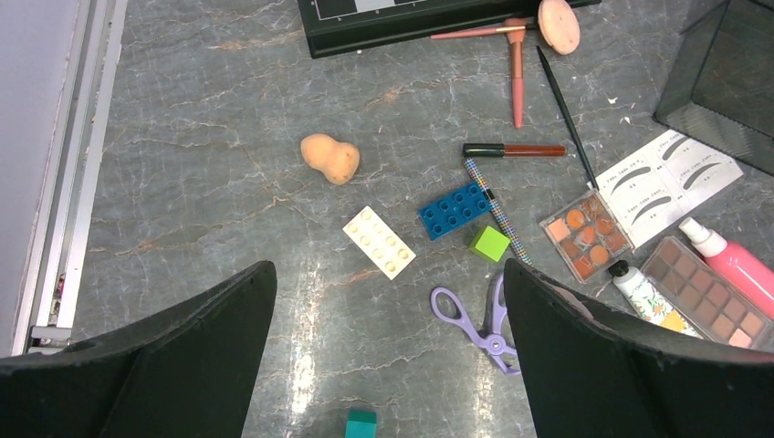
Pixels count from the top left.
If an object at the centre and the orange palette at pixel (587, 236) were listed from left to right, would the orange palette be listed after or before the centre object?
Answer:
after
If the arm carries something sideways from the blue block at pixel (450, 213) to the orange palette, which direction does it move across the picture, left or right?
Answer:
right
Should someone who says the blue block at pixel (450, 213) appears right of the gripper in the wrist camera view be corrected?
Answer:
no
